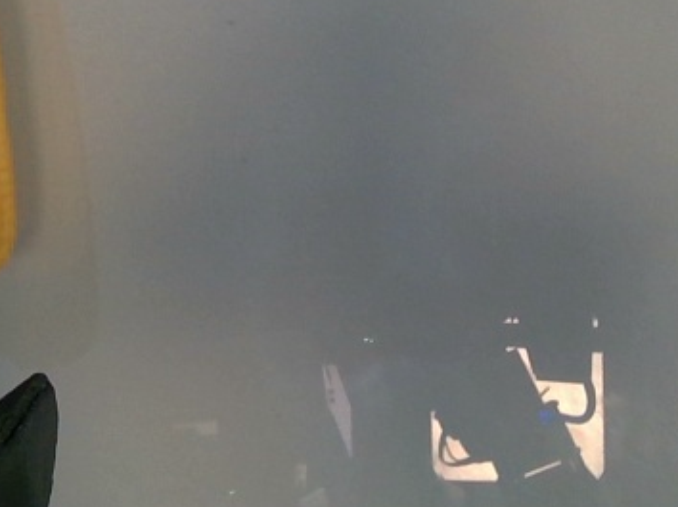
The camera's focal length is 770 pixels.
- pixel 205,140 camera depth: 26cm
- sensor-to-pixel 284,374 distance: 26cm
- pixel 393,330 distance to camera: 25cm
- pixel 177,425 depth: 27cm
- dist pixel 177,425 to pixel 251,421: 3cm
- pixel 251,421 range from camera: 26cm
